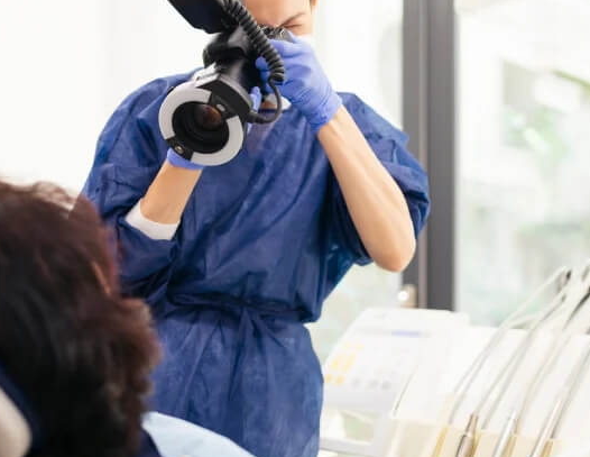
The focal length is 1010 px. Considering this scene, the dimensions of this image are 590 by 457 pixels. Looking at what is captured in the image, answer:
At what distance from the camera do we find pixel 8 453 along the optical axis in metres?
0.75

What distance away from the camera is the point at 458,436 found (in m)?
1.69

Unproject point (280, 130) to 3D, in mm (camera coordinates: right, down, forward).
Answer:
(-22, -152, 1575)

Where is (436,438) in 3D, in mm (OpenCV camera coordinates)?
(242, 358, 1732)

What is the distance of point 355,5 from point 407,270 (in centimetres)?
95

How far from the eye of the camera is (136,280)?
58.8 inches

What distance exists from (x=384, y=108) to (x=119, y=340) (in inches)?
105

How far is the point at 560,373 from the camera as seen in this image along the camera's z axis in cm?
169

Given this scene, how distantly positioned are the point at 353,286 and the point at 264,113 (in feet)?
6.51

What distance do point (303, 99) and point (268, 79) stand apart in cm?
7

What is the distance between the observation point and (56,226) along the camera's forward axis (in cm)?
83

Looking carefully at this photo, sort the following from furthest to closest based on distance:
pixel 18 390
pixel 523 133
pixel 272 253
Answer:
pixel 523 133
pixel 272 253
pixel 18 390

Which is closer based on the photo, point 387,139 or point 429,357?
point 387,139

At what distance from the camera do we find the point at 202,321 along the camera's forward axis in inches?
59.2

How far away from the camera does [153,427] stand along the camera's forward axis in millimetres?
975

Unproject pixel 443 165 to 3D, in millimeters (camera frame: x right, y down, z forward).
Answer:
(480, -203, 3266)

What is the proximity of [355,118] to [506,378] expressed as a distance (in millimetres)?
518

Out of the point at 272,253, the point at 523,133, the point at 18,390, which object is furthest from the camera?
the point at 523,133

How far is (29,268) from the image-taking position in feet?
2.59

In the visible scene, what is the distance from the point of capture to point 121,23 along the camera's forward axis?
11.8ft

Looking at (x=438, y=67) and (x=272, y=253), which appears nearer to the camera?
(x=272, y=253)

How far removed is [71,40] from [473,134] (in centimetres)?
141

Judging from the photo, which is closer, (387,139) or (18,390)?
(18,390)
